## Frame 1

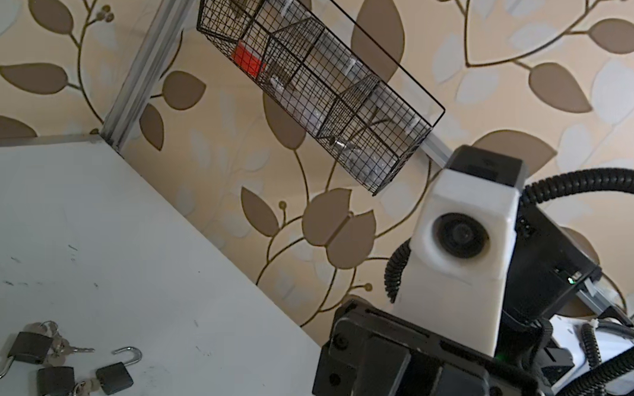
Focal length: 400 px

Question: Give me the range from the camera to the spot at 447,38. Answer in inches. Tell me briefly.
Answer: I'd estimate 25.9 inches.

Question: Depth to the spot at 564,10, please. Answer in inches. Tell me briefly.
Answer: Close to 23.3 inches.

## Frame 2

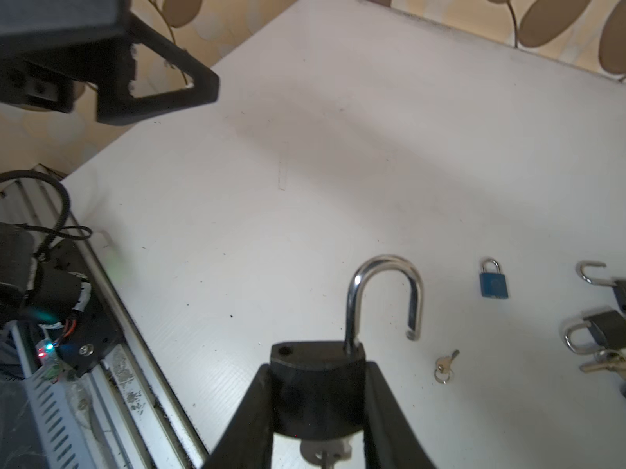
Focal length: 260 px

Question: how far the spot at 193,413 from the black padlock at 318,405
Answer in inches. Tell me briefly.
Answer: The distance is about 11.2 inches.

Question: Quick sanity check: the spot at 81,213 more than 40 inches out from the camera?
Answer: no

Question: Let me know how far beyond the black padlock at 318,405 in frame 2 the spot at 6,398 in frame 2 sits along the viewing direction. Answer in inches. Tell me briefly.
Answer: Just about 9.8 inches.

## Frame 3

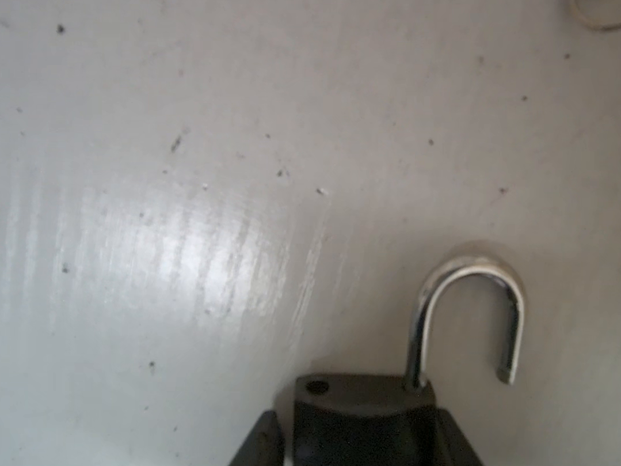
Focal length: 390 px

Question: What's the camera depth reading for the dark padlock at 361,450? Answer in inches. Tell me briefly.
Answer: Around 3.3 inches.

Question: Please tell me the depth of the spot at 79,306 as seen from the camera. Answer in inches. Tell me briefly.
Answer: Somewhere near 3.9 inches.

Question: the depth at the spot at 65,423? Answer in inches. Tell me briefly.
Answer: About 4.3 inches.

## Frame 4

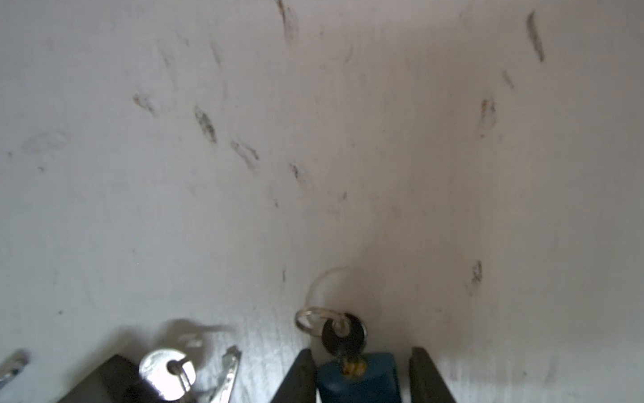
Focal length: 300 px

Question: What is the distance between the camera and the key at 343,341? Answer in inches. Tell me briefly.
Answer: Roughly 3.8 inches.

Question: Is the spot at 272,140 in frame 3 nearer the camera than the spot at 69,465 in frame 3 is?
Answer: yes

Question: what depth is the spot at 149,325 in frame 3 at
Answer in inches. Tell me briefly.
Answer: Somewhere near 3.9 inches.

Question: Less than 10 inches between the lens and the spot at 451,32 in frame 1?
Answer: no

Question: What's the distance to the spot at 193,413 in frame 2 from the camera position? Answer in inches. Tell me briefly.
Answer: 11.6 inches from the camera.

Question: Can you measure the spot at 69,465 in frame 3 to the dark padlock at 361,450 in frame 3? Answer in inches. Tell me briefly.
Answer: Best guess: 3.1 inches.

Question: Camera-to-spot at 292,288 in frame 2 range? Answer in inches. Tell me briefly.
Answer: Close to 13.1 inches.

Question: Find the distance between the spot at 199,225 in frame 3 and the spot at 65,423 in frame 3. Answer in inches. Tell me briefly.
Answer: Roughly 2.4 inches in a straight line.

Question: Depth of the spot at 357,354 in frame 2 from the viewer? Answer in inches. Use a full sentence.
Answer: The camera is 3.5 inches from the spot at 357,354 in frame 2.

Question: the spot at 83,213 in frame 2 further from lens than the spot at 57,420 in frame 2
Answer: yes

